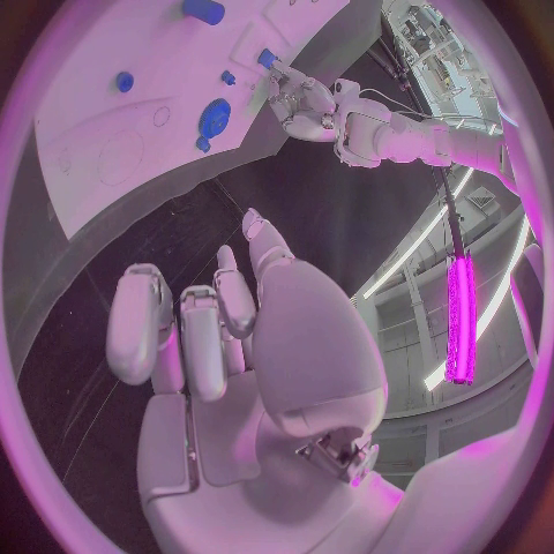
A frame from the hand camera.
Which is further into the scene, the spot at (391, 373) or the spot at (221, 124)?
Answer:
My answer is the spot at (391, 373).
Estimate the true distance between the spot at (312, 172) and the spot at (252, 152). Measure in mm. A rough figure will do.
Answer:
I'd say 459 mm.
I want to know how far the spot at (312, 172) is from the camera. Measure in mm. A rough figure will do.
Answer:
Somewhere near 797 mm.
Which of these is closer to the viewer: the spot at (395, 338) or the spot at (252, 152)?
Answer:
It's the spot at (252, 152).
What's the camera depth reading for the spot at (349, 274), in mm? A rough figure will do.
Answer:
About 1113 mm.
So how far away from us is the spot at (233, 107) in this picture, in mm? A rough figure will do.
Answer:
It's roughly 219 mm from the lens.
